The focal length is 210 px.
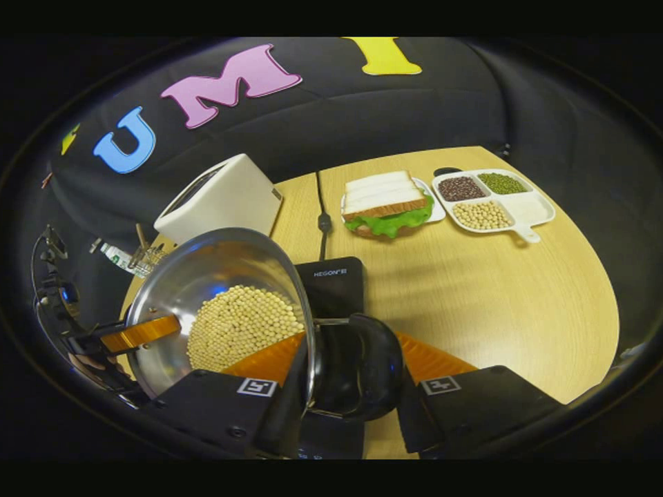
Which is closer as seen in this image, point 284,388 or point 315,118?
point 284,388

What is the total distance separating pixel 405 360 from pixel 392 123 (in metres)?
0.609

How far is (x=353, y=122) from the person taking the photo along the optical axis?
0.465 meters

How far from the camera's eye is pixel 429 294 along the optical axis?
0.189 meters

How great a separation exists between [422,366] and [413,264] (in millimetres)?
154

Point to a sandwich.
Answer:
(387, 201)

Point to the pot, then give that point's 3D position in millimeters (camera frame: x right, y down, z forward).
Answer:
(207,268), at (-152, 24, 220)

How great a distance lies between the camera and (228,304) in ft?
0.700

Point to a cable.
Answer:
(321, 206)

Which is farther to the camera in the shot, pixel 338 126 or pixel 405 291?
pixel 338 126

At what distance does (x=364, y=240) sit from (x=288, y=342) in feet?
0.588

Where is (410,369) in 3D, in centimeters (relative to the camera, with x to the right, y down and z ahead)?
(3.7, 6.5, 7.7)

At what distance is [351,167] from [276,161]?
1.010 feet

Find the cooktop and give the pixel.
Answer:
(335, 283)

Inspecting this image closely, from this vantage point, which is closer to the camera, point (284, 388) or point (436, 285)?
point (284, 388)

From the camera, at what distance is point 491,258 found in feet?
0.603

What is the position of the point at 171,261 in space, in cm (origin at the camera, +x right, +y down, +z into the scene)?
(-20.2, 1.2, 19.9)

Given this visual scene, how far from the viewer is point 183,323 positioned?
8.11 inches

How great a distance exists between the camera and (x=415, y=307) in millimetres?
185

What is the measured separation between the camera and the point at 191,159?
1.797 ft

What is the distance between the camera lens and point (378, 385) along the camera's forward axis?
7.5cm
